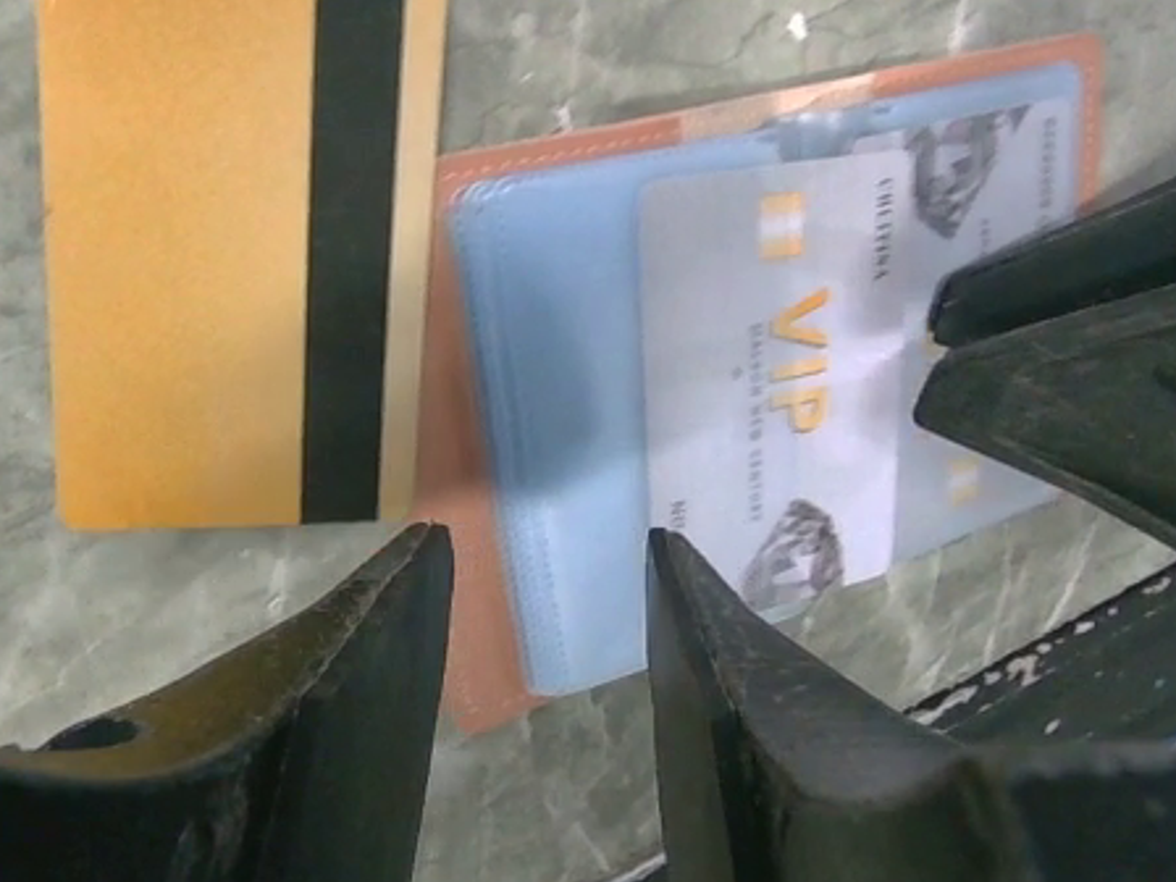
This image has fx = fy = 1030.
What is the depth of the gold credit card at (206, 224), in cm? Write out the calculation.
Real span ≈ 5.4 cm
Edge pixels: (45, 224), (429, 224)
Apparent span = 429 - 45 = 384 px
Depth = focal length × real span / apparent span = 1030 × 5.4 / 384 = 14.5 cm
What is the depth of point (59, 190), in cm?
14.0
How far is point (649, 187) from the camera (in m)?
0.17
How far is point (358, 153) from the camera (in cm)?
15.4
